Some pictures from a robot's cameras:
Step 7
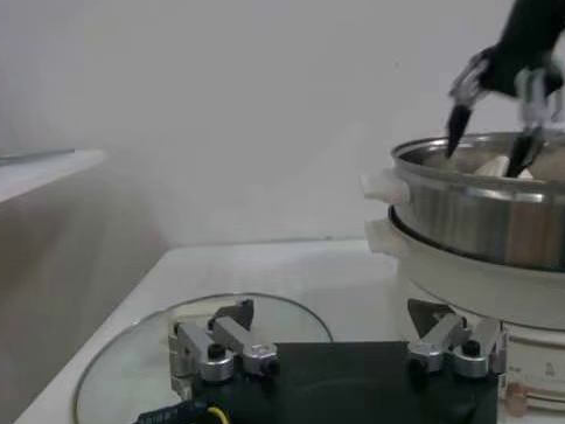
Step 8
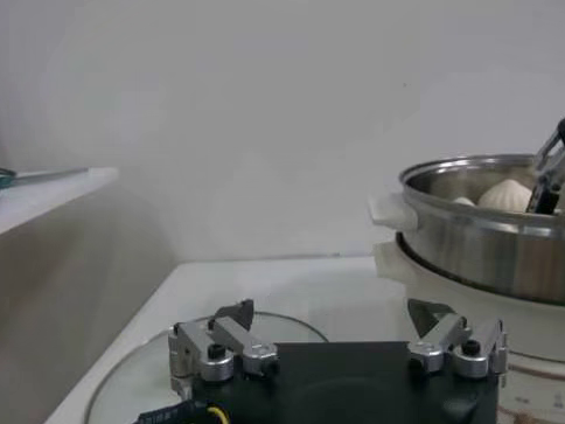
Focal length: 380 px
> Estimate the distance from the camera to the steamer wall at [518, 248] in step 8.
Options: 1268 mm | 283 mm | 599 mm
283 mm
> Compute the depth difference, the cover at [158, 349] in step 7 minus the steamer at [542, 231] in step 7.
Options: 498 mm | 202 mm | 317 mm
202 mm
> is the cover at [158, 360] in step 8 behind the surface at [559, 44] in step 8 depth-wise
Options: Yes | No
No
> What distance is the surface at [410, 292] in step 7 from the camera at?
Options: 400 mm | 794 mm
400 mm
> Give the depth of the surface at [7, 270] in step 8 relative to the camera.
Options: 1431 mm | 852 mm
852 mm
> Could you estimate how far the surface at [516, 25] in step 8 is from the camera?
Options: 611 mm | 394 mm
611 mm
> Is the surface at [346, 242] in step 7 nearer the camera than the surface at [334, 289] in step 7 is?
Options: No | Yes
No
